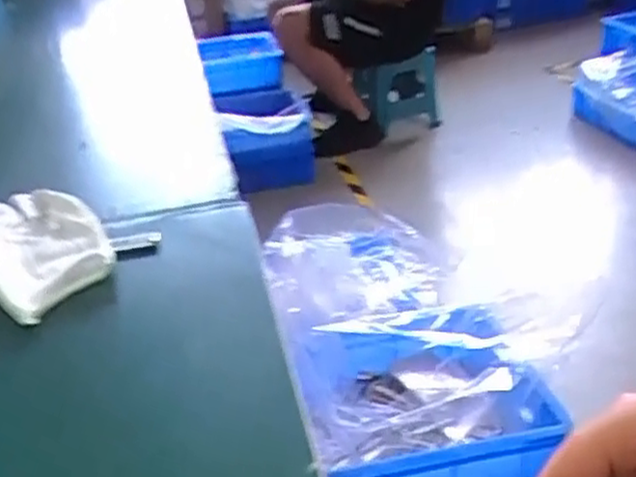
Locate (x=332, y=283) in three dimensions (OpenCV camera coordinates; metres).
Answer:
(0.029, 0.089, 1.479)

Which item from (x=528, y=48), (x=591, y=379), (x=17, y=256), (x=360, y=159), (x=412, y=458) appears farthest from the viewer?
(x=360, y=159)

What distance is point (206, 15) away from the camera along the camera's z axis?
2007 mm

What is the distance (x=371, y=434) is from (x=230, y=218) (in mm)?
514

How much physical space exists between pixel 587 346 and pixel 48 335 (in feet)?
3.913

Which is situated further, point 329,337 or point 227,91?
point 227,91

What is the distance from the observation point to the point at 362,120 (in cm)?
204.8

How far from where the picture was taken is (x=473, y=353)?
3.431ft

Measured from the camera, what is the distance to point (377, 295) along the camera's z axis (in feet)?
4.873

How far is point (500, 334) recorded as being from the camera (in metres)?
1.036

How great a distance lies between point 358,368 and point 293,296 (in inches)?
9.81

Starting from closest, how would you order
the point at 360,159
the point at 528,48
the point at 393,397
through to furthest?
the point at 393,397
the point at 528,48
the point at 360,159

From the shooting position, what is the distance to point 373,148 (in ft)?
7.253

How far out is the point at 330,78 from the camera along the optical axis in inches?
72.66

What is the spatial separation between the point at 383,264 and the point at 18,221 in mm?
1046

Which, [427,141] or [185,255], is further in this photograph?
[427,141]

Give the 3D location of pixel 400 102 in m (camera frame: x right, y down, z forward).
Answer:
(0.234, -0.386, 2.128)

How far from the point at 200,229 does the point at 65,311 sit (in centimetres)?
12.4

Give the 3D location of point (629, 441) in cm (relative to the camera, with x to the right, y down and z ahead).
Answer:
(12.0, 7.8, 28.9)

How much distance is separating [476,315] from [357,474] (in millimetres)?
285

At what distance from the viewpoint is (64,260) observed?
51.7cm

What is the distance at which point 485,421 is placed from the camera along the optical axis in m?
1.007

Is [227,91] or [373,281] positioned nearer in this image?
[373,281]
